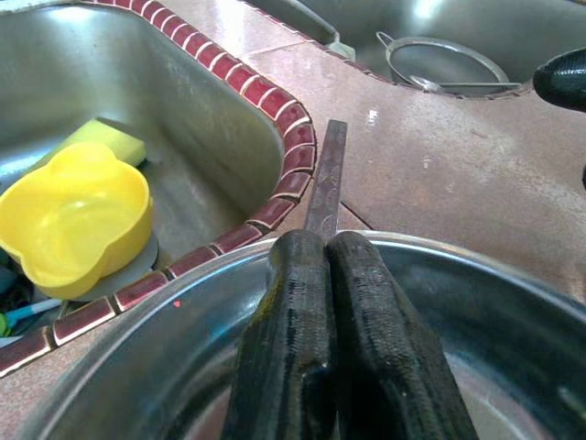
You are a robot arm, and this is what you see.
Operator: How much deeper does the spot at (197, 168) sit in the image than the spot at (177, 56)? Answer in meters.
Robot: 0.068 m
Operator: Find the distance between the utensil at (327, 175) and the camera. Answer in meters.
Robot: 0.166 m
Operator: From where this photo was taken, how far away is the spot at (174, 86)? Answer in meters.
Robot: 0.319 m
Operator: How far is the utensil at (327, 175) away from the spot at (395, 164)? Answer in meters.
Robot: 0.043 m
